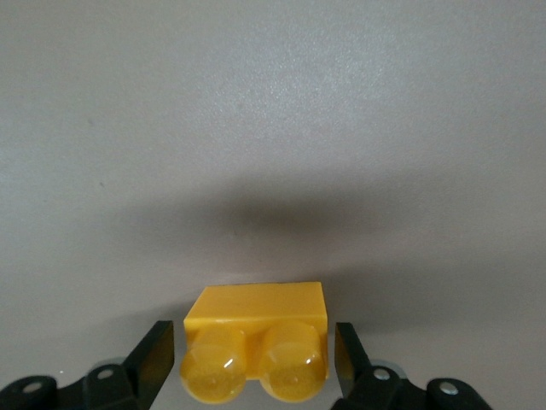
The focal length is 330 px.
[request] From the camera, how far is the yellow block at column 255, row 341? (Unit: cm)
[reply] Roughly 14.2 cm
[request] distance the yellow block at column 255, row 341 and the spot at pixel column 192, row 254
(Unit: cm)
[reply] Roughly 5.9 cm
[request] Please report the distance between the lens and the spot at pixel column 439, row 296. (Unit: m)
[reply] Roughly 0.174 m
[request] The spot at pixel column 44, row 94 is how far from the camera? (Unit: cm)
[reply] Roughly 16.4 cm
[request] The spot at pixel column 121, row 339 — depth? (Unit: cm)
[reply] Roughly 18.6 cm
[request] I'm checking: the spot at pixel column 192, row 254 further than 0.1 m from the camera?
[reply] Yes
